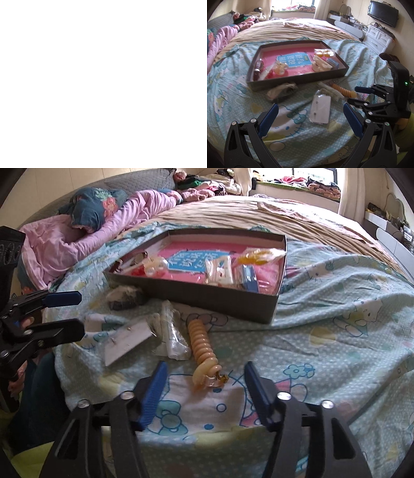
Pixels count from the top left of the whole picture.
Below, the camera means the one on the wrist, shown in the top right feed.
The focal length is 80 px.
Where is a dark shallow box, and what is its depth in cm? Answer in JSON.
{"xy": [300, 79], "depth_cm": 19.3}
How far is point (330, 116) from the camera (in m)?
0.161
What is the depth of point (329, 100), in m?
0.172
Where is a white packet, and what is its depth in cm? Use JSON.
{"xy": [331, 90], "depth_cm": 18.5}
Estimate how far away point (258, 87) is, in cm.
16.8
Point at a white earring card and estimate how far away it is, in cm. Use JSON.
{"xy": [321, 110], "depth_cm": 15.8}
